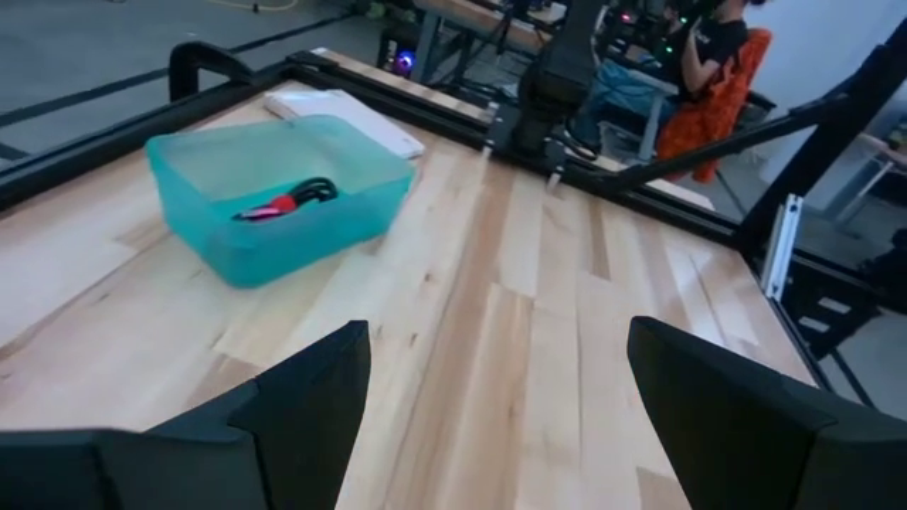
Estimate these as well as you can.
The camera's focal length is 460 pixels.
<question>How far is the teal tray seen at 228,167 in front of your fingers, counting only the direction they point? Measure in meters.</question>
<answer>0.303</answer>
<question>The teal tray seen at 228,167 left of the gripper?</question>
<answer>Yes.</answer>
